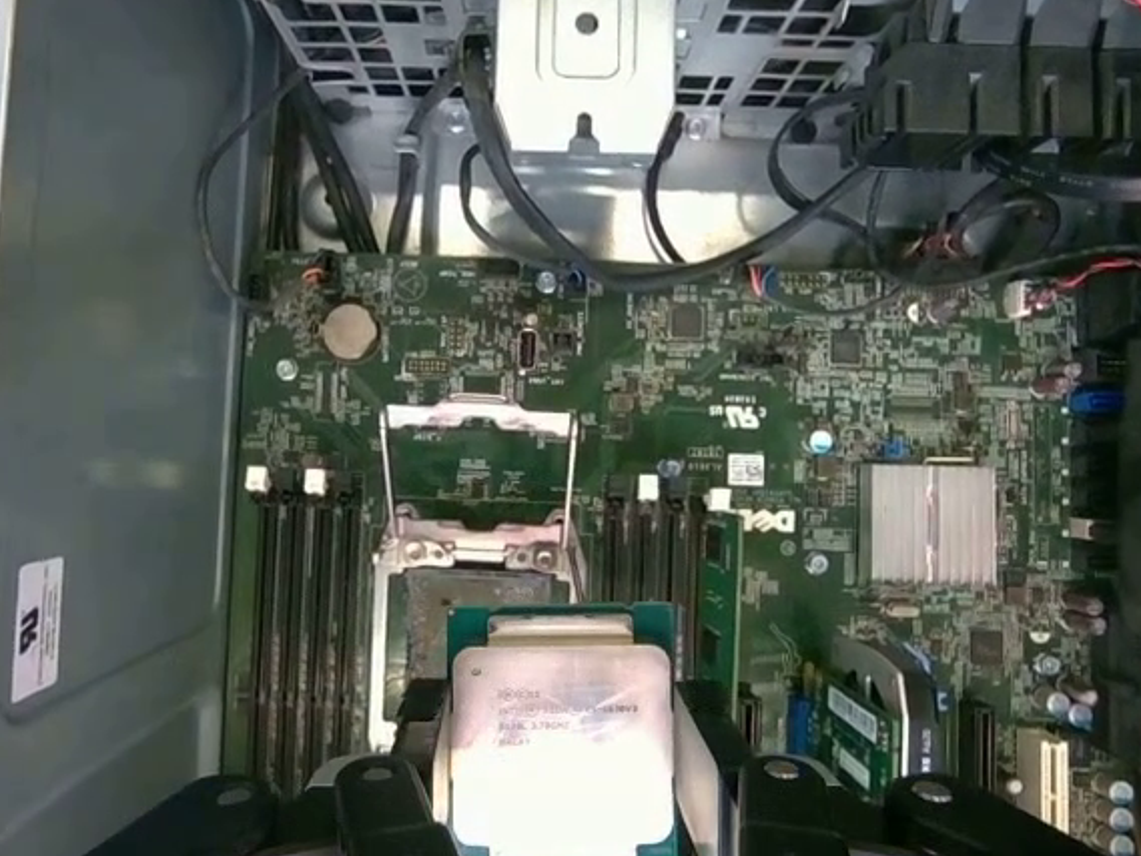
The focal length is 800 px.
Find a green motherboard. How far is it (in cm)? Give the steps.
Location: (736, 417)
Edge pixels: (234, 517), (1068, 543)
Span in pixels = sqrt((1068 - 234)^2 + (543 - 517)^2) = 834 px
Actual span: about 30.0 cm
Distance from the camera = focal length * actual span / span in pixels = 800 * 30.0 / 834 = 28.8 cm
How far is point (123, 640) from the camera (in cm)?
21.8
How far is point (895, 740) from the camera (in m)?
0.211
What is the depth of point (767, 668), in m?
0.282
